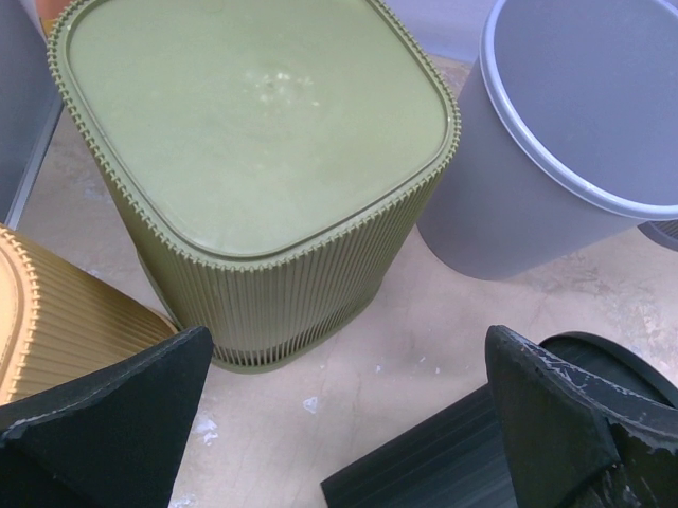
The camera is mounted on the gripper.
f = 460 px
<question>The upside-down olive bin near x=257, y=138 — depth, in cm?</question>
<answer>about 25.3 cm</answer>
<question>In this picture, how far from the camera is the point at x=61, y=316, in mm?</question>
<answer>about 229 mm</answer>
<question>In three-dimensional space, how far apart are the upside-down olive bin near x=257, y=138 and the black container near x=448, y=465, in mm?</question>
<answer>about 267 mm</answer>
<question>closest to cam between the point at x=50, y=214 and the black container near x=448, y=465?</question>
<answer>the black container near x=448, y=465</answer>
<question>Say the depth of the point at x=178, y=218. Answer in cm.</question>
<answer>about 23.2 cm</answer>
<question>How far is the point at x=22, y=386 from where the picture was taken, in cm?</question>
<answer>about 20.0 cm</answer>
